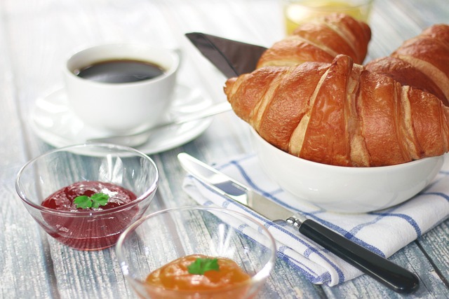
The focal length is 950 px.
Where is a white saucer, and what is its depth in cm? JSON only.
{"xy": [78, 132], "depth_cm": 79.4}
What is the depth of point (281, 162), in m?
0.654
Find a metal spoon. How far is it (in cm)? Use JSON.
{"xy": [149, 131], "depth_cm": 78.3}
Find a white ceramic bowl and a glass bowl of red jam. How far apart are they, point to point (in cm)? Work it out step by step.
White ceramic bowl: at (345, 179), depth ≈ 63.8 cm
Glass bowl of red jam: at (87, 192), depth ≈ 65.4 cm
Gap across the image ≈ 17.6 cm
Depth gap = 65.4 − 63.8 = 1.6 cm
Distance = √(gap across the image² + depth gap²) = √(17.6² + 1.6²) = 17.7 cm
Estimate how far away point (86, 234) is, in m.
0.635
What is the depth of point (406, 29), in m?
1.018
